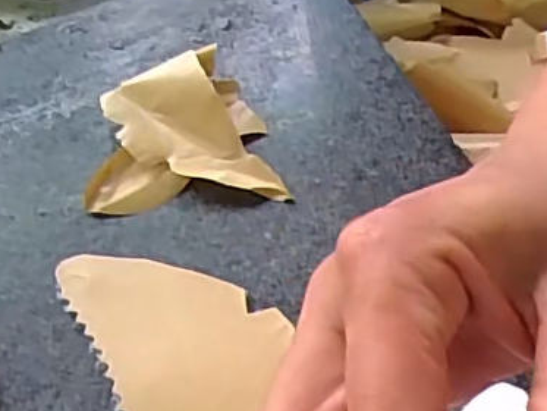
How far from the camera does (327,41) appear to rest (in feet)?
1.371

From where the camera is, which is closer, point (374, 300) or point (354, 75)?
point (374, 300)

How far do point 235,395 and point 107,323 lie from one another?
59 mm

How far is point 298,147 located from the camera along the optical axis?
37.9cm

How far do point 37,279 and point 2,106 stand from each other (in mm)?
105

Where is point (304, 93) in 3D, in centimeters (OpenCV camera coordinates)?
(1.5, -5.3, 39.8)

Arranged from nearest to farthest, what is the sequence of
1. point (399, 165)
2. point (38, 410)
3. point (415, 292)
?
1. point (415, 292)
2. point (38, 410)
3. point (399, 165)

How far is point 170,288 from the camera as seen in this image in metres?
0.334

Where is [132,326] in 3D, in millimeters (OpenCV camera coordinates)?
(-55, 47, 321)

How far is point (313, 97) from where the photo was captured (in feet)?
1.300

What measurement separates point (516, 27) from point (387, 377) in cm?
53.3

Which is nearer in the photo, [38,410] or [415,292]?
[415,292]

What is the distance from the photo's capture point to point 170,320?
1.063 ft

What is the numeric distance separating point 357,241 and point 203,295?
15.3cm

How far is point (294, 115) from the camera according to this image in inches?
15.37

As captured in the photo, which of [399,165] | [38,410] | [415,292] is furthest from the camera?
[399,165]

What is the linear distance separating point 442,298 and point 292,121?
21.9 centimetres

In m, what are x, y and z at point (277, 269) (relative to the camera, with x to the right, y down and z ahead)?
(0.002, 0.026, 0.339)

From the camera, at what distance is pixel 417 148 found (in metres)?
0.374

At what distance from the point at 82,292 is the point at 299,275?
88mm

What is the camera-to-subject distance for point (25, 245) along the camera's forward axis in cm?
35.4

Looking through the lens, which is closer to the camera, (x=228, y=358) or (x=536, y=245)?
(x=536, y=245)

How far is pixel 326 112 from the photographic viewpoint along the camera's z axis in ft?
1.281
